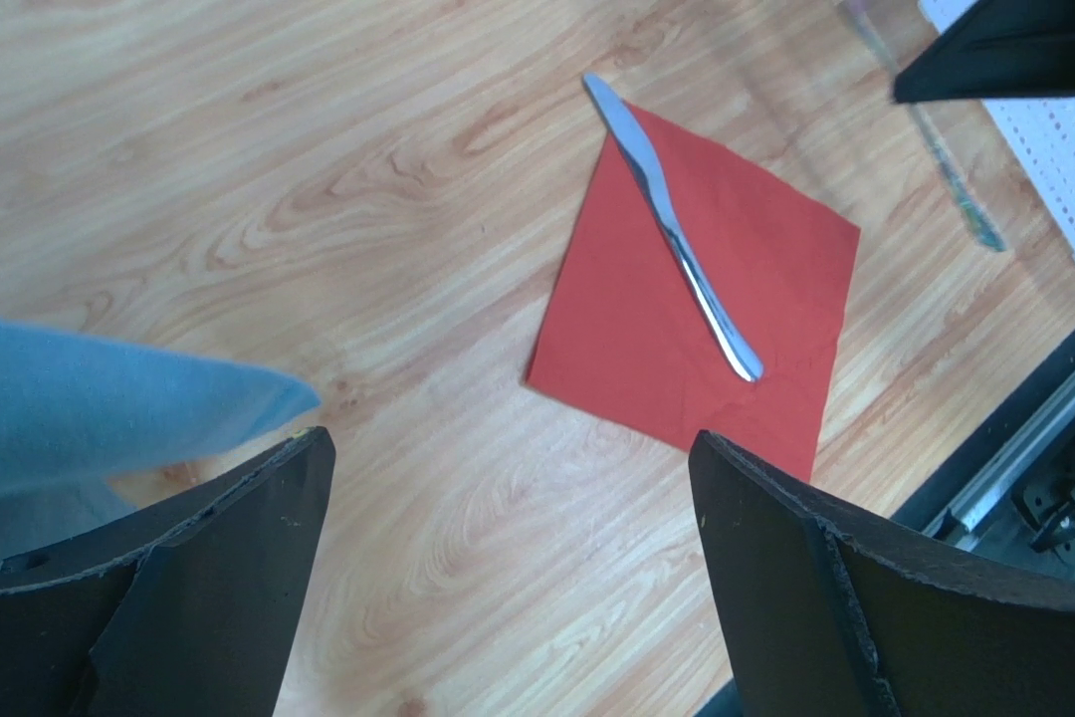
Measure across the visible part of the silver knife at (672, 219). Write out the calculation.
Physical size ≈ 22.1 cm
Edge pixels: (600, 79), (755, 381)
Apparent size = √((755 − 600)² + (381 − 79)²) = 339 px
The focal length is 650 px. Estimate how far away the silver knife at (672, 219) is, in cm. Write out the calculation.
Distance = focal length × physical size / apparent size = 650 × 22.1 / 339 = 42.4 cm
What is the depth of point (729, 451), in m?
0.13
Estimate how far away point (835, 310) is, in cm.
44.7
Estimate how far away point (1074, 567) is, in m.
0.47
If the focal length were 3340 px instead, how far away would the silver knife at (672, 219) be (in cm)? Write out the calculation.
Distance = focal length × physical size / apparent size = 3340 × 22.1 / 339 = 217.7 cm
